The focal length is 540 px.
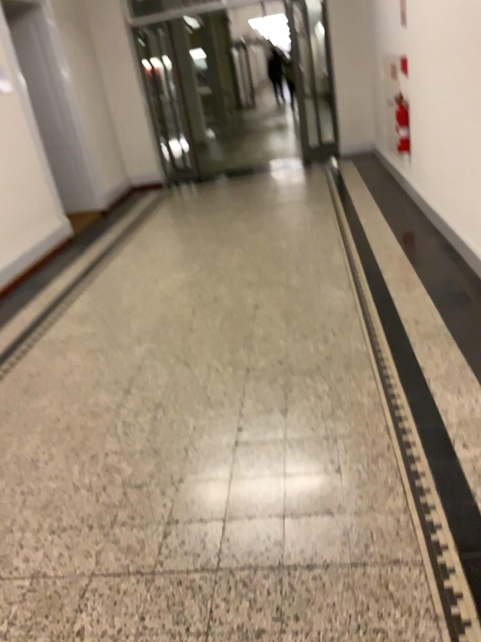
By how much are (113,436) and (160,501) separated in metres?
0.52

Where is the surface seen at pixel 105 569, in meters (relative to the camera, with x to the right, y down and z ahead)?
(-0.42, 0.80, 1.69)

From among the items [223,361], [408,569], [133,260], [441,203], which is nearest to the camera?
[408,569]

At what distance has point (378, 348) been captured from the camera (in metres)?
2.61

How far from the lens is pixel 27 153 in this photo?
498cm

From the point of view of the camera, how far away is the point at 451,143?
344 centimetres

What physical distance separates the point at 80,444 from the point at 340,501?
3.82 feet

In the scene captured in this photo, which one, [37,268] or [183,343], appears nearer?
[183,343]

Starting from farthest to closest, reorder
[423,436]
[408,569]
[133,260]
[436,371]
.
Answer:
[133,260]
[436,371]
[423,436]
[408,569]

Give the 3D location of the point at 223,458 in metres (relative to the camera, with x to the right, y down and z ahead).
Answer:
(-0.06, 0.55, 2.05)

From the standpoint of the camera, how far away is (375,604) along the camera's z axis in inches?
57.5

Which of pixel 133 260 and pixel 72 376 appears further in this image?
pixel 133 260

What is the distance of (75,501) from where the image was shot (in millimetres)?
2006

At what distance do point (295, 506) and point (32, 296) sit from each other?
332 centimetres

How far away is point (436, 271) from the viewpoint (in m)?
3.45

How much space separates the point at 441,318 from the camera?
9.74 ft

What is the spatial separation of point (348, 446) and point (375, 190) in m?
3.49

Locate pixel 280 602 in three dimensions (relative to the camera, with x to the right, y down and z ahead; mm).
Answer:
(114, 794, 1484)

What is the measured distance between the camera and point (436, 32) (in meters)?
3.50

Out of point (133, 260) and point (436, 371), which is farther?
point (133, 260)

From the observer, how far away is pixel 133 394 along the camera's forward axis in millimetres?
2627

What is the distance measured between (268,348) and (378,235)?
1632 mm

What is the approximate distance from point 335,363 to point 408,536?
3.54ft
